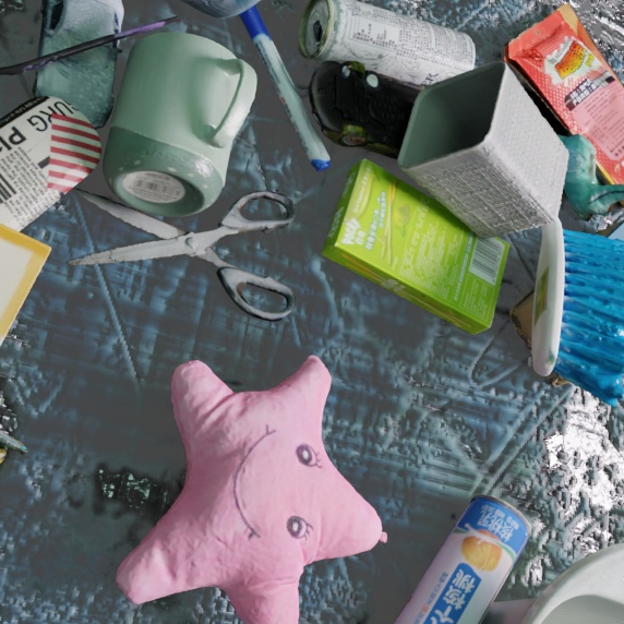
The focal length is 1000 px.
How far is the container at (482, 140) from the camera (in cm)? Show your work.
Edges: (486, 64), (486, 237)
Actual span ≈ 14.0 cm
Span in pixels = 237 - 64 = 173 px
Depth = focal length * actual span / span in pixels = 1000 * 14.0 / 173 = 80.9 cm
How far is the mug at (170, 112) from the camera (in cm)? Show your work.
Edges: (204, 37), (145, 213)
Actual span ≈ 12.8 cm
Span in pixels = sqrt((204 - 145)^2 + (213 - 37)^2) = 186 px
Depth = focal length * actual span / span in pixels = 1000 * 12.8 / 186 = 68.8 cm
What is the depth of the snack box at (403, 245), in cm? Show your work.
Edges: (338, 201), (500, 288)
Actual span ≈ 15.2 cm
Span in pixels = sqrt((500 - 338)^2 + (288 - 201)^2) = 184 px
Depth = focal length * actual span / span in pixels = 1000 * 15.2 / 184 = 82.6 cm
